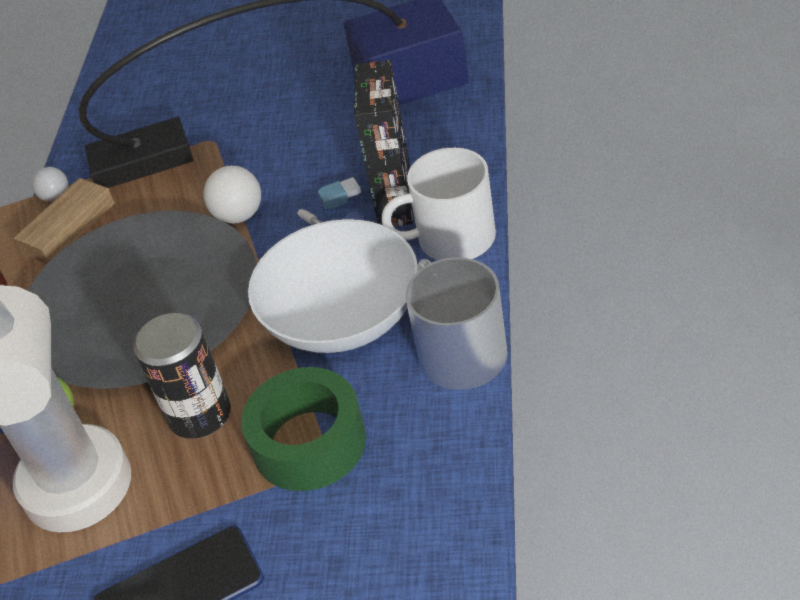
Input: So which is further, the point at x=54, y=472 or the block at x=64, y=220? Reply in plain English.
Output: The block at x=64, y=220 is farther.
Input: So which is further, the point at x=509, y=599 or the plug at x=338, y=193? Reply in plain English.
Output: The plug at x=338, y=193 is farther.
Input: So which is further, the point at x=56, y=341 or the point at x=759, y=51? Reply in plain English.
Output: The point at x=759, y=51 is farther.
Input: So which is further, the ball at x=49, y=183 or the point at x=539, y=4? Reply in plain English.
Output: The point at x=539, y=4 is farther.
